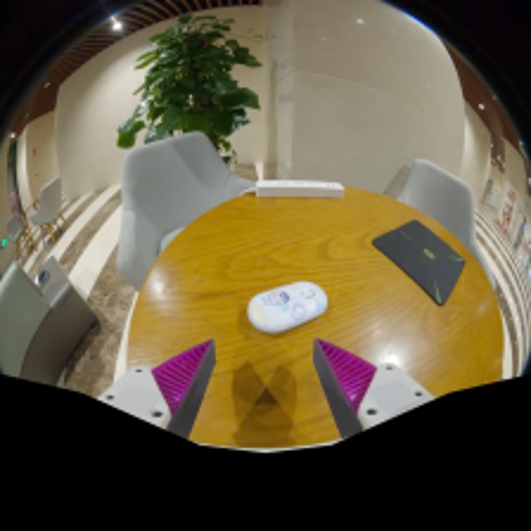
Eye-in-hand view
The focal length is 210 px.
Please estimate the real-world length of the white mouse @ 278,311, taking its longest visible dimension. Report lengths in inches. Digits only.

4.0

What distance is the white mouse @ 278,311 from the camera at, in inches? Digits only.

9.6

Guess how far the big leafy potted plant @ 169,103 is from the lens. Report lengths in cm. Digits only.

91.8

